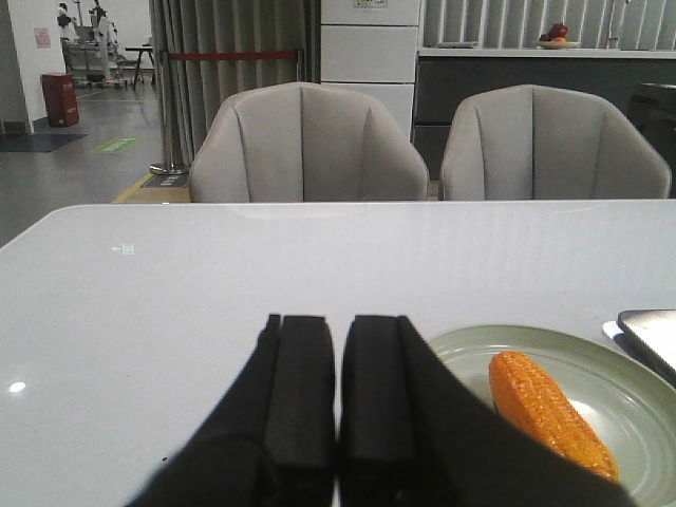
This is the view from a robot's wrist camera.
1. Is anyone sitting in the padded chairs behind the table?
No, both chairs are empty.
2. From this vantage point, how far off is pixel (x=148, y=489)? (in mm)
61 mm
3. Looking at this photo, what's the depth of the corn at (x=548, y=413)? (in mm)
327 mm
4. How far does the plate at (x=634, y=401) lie from the point of view of this shot? (in mm)
388 mm
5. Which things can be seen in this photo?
White table, two chairs, plate, orange bumpy item, curtains, drawers
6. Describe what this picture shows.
A dark two-fingered gripper is held over a white table with a plate holding an orange, bumpy, elongated item, with two padded chairs behind it.
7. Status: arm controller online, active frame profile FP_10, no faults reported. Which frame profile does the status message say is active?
FP_10
